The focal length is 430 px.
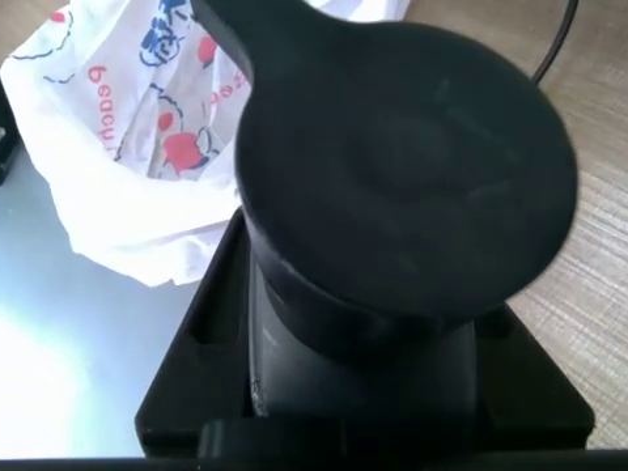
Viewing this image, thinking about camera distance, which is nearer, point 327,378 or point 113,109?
point 327,378

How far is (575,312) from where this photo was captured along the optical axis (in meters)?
0.227

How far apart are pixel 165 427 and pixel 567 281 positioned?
228 mm

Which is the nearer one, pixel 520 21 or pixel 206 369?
pixel 206 369

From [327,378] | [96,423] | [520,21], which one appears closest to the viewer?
[327,378]

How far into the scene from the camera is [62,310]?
144.5 centimetres

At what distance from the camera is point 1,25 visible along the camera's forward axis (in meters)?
0.586

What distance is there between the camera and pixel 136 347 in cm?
128.4

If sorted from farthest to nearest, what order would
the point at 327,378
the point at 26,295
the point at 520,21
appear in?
the point at 26,295, the point at 520,21, the point at 327,378

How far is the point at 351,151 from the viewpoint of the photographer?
0.162 ft

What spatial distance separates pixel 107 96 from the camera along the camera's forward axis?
37.0 cm

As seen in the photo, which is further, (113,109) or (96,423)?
(96,423)

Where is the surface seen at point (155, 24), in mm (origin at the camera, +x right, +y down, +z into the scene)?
(-133, -177, 350)

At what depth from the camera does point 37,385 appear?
4.634 feet

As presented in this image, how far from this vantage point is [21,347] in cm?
148.6

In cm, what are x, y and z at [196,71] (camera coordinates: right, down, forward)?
(-10.6, -14.8, 37.9)

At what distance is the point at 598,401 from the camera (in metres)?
0.215

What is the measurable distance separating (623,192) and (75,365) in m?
1.548

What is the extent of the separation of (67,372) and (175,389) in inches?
62.33

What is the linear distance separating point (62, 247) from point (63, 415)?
578 mm

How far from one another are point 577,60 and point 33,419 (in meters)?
1.734

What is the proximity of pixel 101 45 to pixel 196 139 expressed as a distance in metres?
0.109

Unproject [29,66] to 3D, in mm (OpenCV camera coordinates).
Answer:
(-226, -135, 326)
